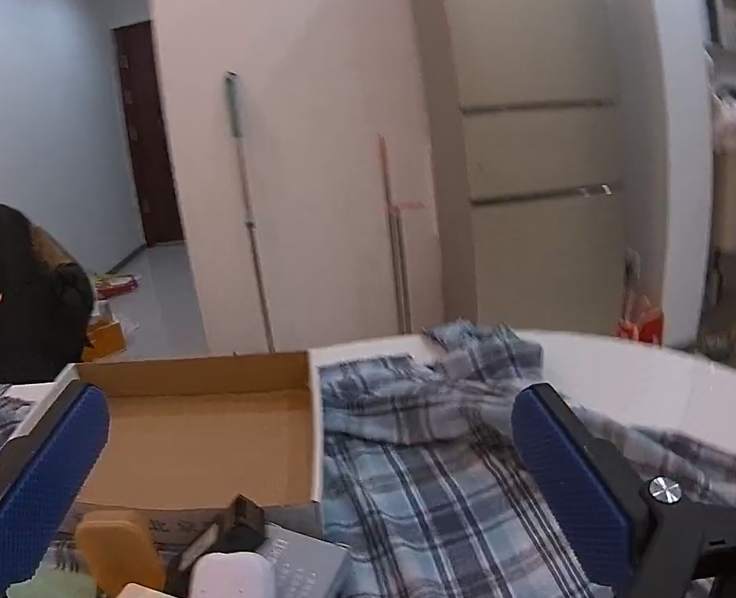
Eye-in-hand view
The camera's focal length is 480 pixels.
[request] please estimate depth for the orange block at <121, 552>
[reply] Approx. 8.3 inches.
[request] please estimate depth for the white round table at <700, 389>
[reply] Approx. 14.0 inches.
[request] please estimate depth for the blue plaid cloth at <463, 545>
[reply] Approx. 10.3 inches.
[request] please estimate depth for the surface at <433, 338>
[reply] Approx. 20.3 inches.
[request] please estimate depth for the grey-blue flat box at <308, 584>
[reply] Approx. 8.0 inches.
